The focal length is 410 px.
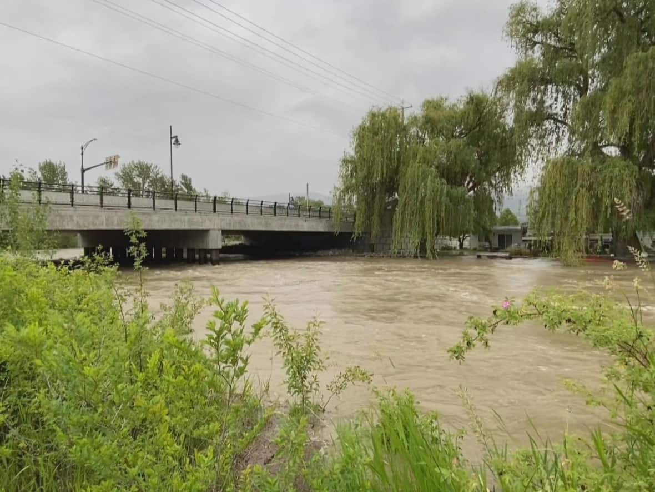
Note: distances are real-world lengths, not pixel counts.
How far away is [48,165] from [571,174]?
171ft

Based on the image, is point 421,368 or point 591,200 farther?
point 591,200

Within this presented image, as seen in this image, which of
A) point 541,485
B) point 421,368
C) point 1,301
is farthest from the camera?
point 421,368

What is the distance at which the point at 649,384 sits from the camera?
5.74 ft

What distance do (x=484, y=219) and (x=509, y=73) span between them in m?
7.89

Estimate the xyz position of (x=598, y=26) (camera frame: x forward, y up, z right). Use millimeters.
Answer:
(15531, 8215, 10160)

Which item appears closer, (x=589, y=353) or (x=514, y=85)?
(x=589, y=353)

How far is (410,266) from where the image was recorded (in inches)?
739

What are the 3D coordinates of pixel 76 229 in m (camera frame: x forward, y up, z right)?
(15.48, 0.62, -9.38)

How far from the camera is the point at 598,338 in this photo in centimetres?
199

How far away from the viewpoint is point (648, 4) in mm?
15141

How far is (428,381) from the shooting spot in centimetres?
455

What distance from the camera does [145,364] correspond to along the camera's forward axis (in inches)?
87.9

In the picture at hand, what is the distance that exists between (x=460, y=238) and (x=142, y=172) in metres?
44.7

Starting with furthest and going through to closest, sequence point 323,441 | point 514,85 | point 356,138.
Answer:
point 356,138 > point 514,85 > point 323,441

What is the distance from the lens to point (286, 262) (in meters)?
23.3

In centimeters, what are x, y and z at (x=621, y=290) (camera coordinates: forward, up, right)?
(260, -28, 185)

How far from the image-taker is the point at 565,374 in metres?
4.74

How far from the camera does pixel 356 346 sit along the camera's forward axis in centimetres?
605

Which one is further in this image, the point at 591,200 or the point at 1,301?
the point at 591,200

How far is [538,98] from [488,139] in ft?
14.0

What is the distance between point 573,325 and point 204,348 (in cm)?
195

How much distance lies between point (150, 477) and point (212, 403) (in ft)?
3.23
